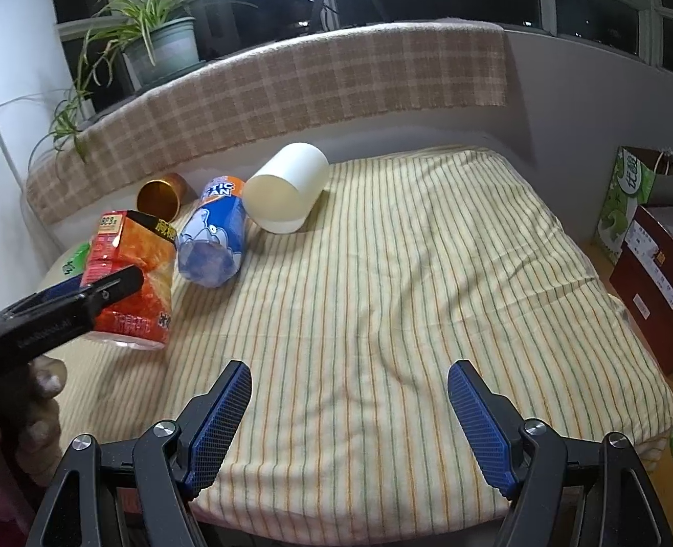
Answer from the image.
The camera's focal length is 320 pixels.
estimated depth of the surface at (169,132): 39.7 cm
the surface at (159,451) or the surface at (400,280) in front: the surface at (159,451)
the surface at (138,431) depth estimate: 18.9 cm
distance from camera to the surface at (304,365): 21.4 cm
the surface at (185,143) depth (from camera): 41.1 cm
the surface at (258,323) depth from viewpoint: 24.9 cm
